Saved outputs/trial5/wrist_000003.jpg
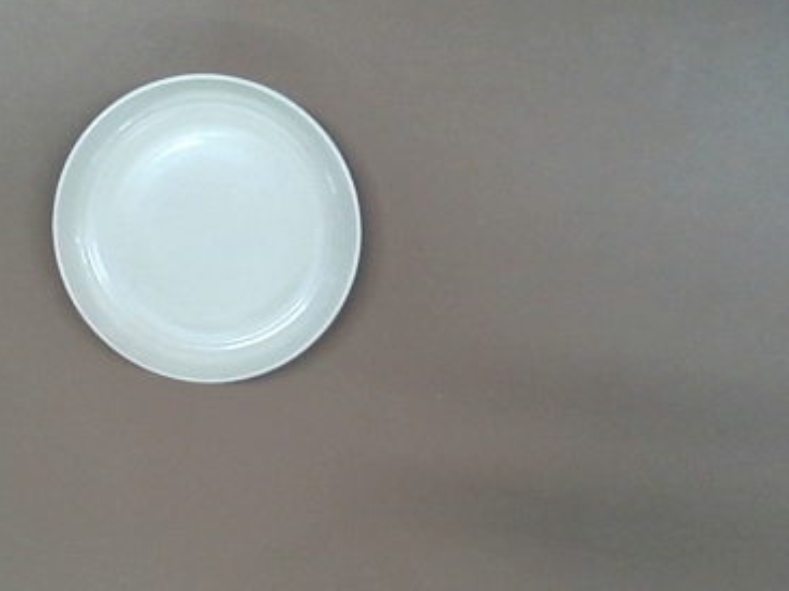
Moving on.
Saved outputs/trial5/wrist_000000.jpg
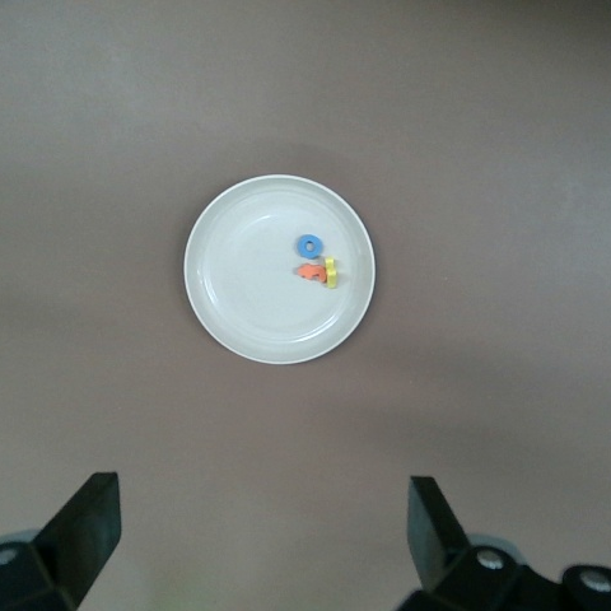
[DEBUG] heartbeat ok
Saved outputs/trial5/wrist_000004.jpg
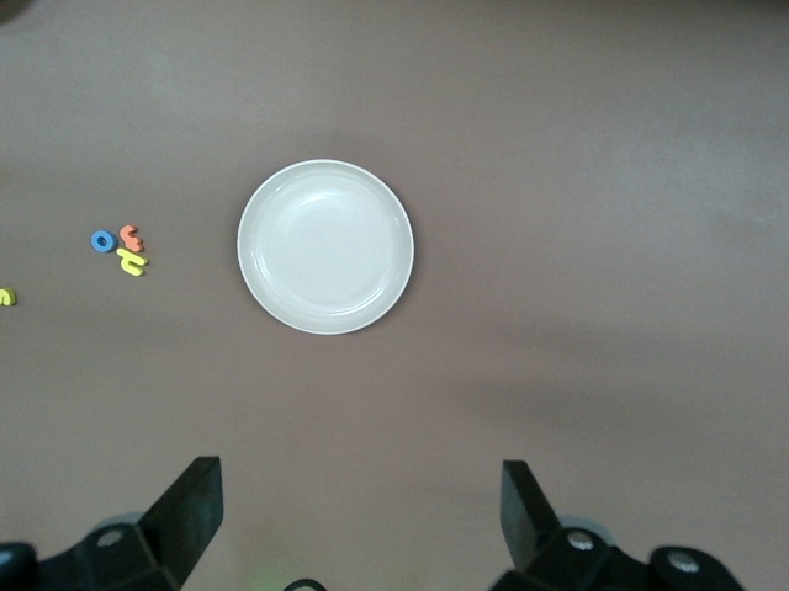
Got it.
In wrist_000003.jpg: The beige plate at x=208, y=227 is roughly 20.0 centimeters across.
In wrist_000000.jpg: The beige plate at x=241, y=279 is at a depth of 53.4 centimeters.
